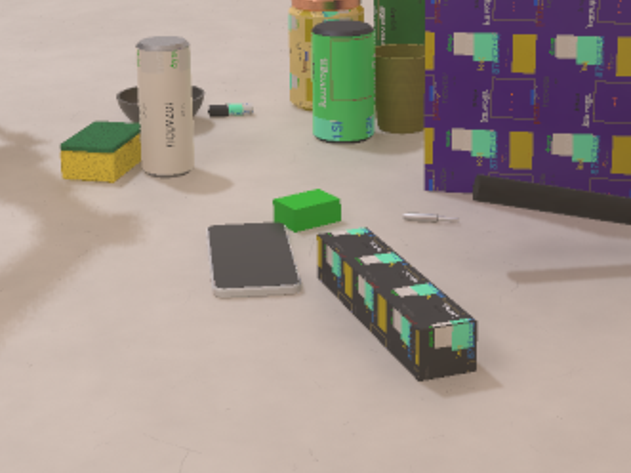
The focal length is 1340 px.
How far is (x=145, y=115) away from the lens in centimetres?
130.1

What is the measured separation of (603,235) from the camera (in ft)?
3.810

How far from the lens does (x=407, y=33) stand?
1.615 m

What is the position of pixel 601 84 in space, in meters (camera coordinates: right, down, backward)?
(0.255, -0.136, -1.205)

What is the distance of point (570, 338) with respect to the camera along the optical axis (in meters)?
0.972

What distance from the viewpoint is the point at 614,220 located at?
42.85 inches

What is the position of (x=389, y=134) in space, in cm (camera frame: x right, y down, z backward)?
(8.0, -11.1, -145.2)

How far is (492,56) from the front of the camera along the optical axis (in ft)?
3.987

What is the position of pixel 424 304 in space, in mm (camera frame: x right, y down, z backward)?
(75, 46, -935)

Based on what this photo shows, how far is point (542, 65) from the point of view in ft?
3.967

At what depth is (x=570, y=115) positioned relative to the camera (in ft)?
4.003

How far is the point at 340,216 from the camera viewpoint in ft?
3.933
